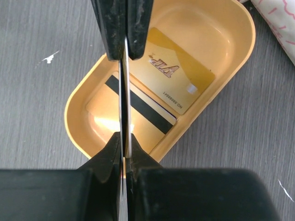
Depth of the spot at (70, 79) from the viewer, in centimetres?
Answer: The spot at (70, 79) sits about 22.5 cm away.
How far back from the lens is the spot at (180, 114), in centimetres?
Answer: Approximately 21.2 cm.
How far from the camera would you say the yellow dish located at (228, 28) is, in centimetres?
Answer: It's roughly 20.7 cm from the lens.
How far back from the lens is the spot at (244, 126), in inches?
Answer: Estimated at 8.6 in.
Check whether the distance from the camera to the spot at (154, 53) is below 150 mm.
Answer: nope
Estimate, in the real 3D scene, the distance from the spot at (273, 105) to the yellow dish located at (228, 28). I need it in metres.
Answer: I'd say 0.091 m.
